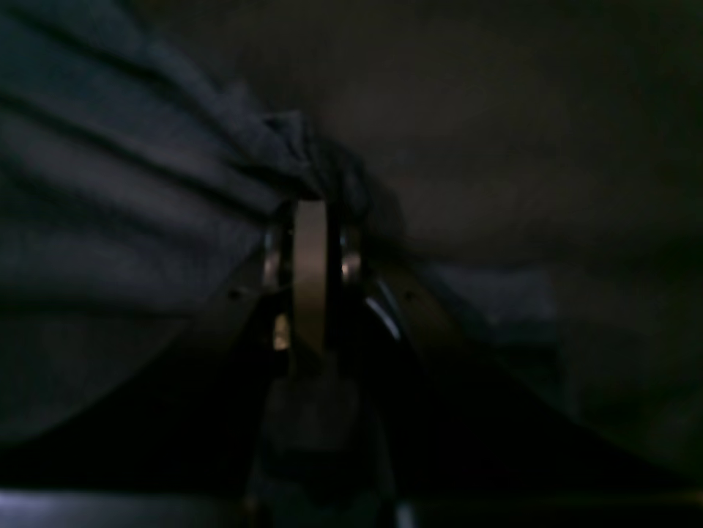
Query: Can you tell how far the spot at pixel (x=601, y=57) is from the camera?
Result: About 15.9 cm.
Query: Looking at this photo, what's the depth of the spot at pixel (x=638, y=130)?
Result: About 15.4 cm.
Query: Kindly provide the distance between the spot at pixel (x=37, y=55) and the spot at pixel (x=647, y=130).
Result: About 23.0 cm.
